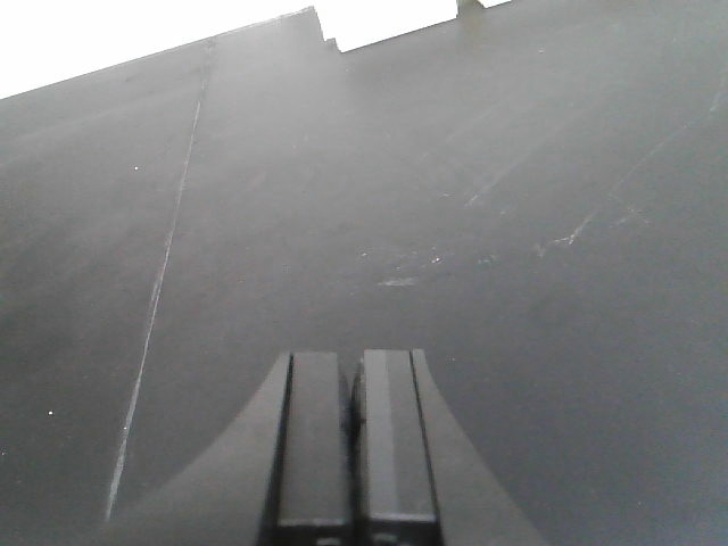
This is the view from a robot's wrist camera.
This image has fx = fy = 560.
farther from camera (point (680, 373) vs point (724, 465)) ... point (680, 373)
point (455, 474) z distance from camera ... 79 millimetres
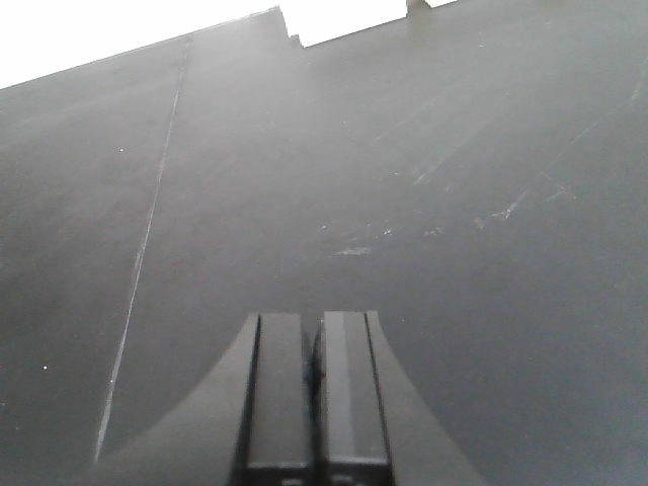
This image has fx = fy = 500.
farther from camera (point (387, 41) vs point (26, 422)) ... point (387, 41)
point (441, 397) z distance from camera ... 222 millimetres
